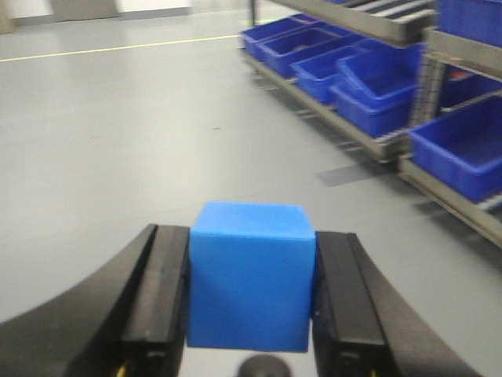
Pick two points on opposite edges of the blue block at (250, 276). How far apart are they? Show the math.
Real span: about 4.6 cm
Opposite edges: (248, 349), (253, 203)
Span in pixels = sqrt((253 - 248)^2 + (349 - 203)^2) = 146 px
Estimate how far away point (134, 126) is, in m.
2.397
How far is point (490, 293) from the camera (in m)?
1.304
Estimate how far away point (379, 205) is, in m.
1.704
